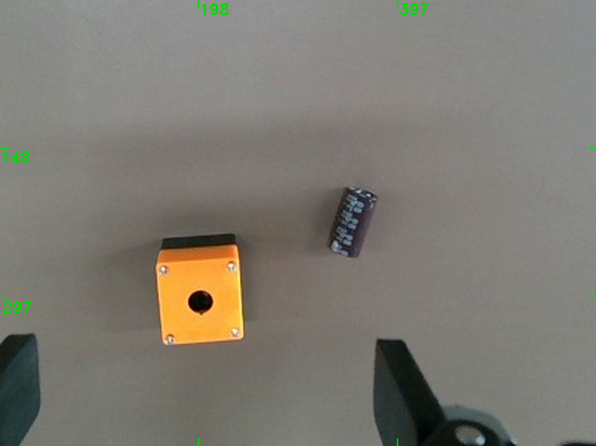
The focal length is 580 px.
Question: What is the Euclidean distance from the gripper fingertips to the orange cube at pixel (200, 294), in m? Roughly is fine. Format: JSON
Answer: {"result_m": 0.37}

